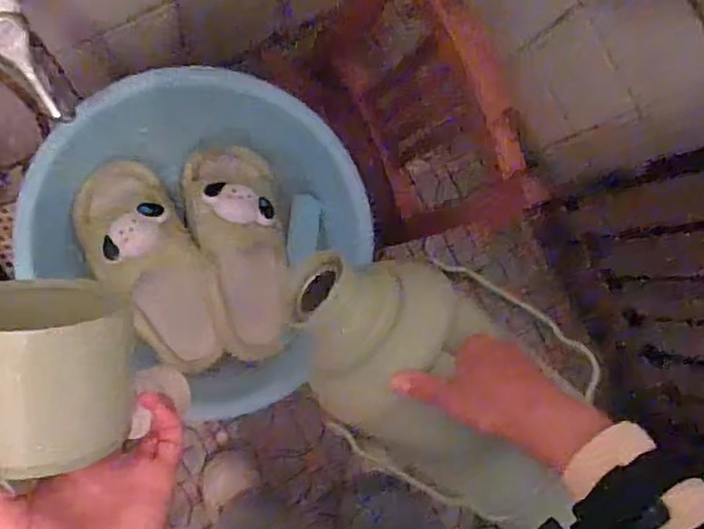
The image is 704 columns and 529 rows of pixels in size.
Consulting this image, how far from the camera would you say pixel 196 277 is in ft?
2.227

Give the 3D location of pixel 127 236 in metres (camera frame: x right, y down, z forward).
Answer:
(-0.221, -0.028, 0.647)

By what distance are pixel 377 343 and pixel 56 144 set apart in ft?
1.212

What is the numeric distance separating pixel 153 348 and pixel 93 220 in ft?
0.487

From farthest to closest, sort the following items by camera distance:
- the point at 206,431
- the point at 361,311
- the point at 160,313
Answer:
the point at 206,431 > the point at 160,313 > the point at 361,311

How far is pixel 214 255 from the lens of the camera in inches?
26.65

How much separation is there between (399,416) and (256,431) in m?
0.568

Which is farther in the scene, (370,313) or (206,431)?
(206,431)

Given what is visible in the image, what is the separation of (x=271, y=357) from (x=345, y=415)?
0.638 feet

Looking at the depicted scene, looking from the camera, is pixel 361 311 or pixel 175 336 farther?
pixel 175 336

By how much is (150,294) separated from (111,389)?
0.314 metres

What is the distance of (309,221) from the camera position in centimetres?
73.4

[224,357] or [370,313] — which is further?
[224,357]

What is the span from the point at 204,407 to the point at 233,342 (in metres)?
0.079

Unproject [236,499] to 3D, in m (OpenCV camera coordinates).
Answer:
(-0.176, 0.358, 1.008)

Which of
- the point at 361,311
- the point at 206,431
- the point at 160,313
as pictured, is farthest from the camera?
the point at 206,431

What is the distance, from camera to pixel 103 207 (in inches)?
27.19

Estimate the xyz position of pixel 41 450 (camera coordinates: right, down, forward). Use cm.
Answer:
(-16.0, 9.6, 33.6)

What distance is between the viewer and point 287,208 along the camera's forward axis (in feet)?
2.429

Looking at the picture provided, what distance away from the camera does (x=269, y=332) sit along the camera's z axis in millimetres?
710

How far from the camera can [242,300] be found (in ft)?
2.282

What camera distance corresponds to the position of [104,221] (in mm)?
693

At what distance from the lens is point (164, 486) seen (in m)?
0.380
